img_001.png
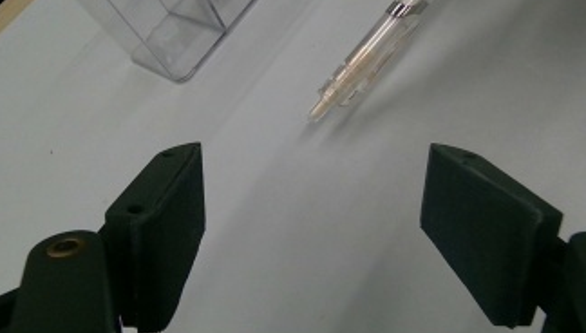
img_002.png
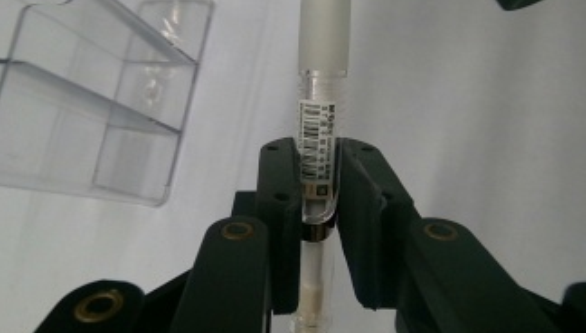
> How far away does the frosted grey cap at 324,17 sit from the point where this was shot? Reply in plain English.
From the viewpoint of this photo, the frosted grey cap at 324,17 is 9.0 centimetres away.
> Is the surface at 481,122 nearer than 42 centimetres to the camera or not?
yes
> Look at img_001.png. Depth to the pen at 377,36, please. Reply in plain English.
The pen at 377,36 has a depth from the camera of 16.6 centimetres.
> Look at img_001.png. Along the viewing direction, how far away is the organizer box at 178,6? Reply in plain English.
The photo places the organizer box at 178,6 at a depth of 20.5 centimetres.
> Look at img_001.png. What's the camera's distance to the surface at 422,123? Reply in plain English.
The surface at 422,123 sits 17.5 centimetres from the camera.
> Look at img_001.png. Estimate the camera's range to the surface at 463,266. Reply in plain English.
The depth of the surface at 463,266 is 9.1 centimetres.
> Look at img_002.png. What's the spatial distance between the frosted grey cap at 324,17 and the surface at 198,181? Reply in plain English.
The straight-line distance between the frosted grey cap at 324,17 and the surface at 198,181 is 14.4 centimetres.
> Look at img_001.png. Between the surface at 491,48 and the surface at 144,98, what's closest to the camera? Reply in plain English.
Of the surface at 491,48 and the surface at 144,98, the shallower in depth is the surface at 491,48.
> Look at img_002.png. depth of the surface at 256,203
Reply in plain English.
The surface at 256,203 lies at roughly 8.3 centimetres from the camera.
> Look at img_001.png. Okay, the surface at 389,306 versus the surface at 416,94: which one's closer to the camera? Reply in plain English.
Of the surface at 389,306 and the surface at 416,94, the shallower in depth is the surface at 389,306.
